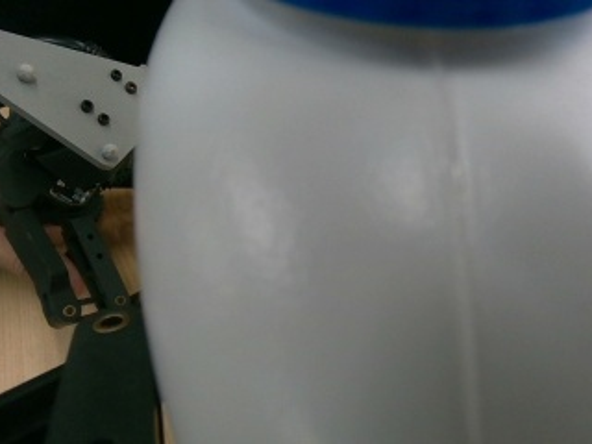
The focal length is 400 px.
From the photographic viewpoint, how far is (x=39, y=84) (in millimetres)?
146

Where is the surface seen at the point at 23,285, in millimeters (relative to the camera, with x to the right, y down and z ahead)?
(-169, 40, 249)

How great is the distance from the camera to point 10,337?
23.1 centimetres

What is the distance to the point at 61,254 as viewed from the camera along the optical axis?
193mm

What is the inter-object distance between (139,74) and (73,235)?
8.2 cm

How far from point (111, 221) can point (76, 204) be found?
0.104m

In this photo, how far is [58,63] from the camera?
151 mm

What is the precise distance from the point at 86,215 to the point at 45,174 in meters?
0.026

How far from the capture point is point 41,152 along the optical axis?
166mm

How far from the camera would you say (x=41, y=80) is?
0.481 feet

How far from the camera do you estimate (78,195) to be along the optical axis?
187mm

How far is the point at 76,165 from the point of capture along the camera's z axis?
17.6cm

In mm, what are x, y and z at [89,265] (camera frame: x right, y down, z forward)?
(-98, 21, 192)

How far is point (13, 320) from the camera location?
237 millimetres

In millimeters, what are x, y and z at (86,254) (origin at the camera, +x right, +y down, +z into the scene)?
(-100, 15, 191)
